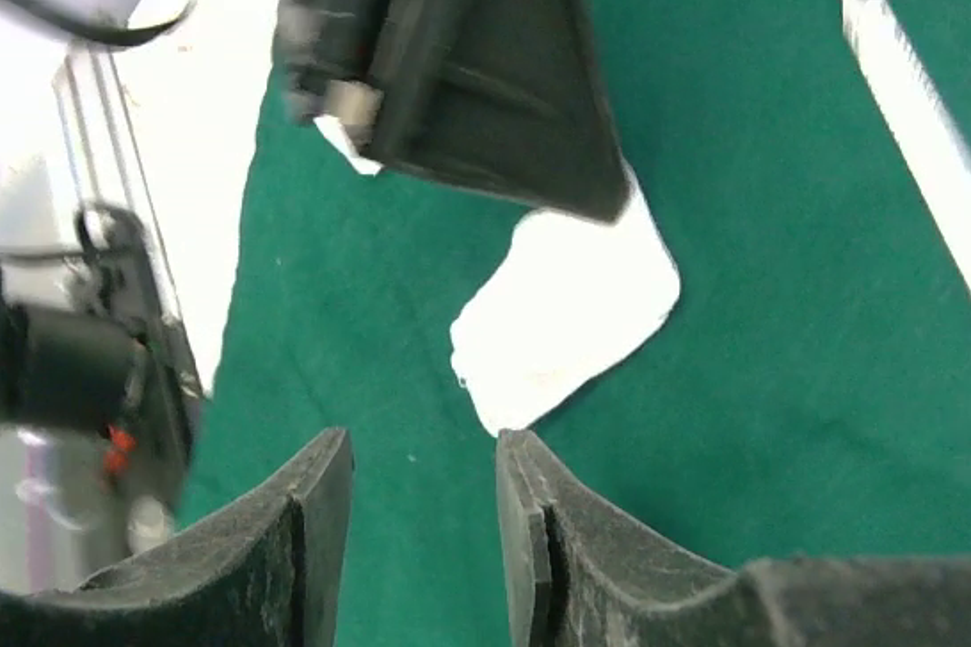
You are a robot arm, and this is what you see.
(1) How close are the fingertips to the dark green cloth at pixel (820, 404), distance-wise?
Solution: Around 0.099 meters.
